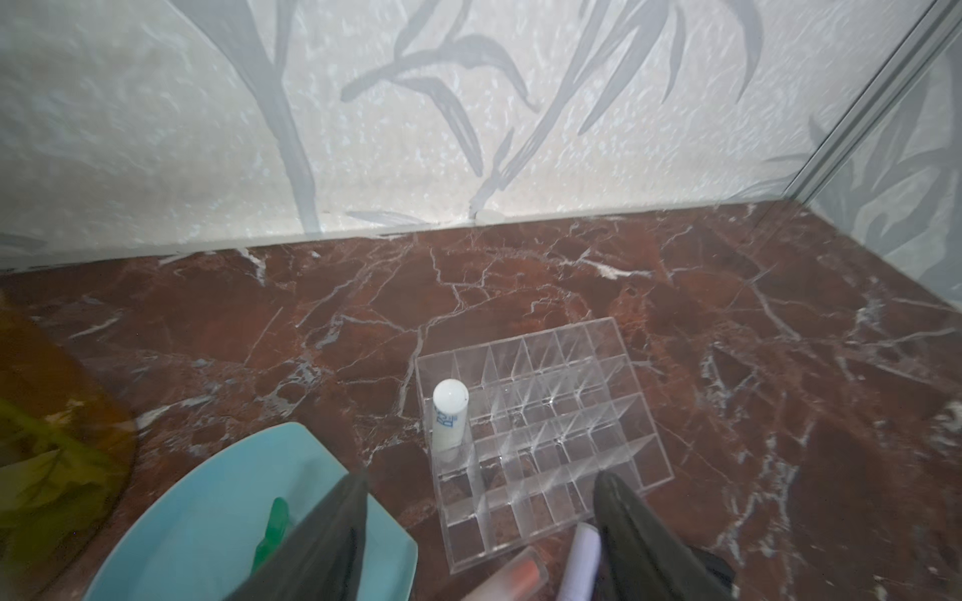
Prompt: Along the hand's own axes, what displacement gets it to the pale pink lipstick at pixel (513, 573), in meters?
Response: Shift 0.019m to the right, 0.128m down and 0.042m forward.

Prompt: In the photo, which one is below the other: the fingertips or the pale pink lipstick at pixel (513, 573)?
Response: In the photo, the pale pink lipstick at pixel (513, 573) is below the fingertips.

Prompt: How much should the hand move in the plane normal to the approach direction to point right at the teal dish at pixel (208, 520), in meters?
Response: The alignment correction needed for the teal dish at pixel (208, 520) in the gripper's own frame is 0.162m to the left and 0.113m down.

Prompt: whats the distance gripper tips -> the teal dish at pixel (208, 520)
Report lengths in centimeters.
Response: I'd put it at 20.6cm.

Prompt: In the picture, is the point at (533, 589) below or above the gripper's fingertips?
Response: The point at (533, 589) appears below the gripper's fingertips in the picture.

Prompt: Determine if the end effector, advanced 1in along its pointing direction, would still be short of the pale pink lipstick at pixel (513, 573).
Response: Yes.

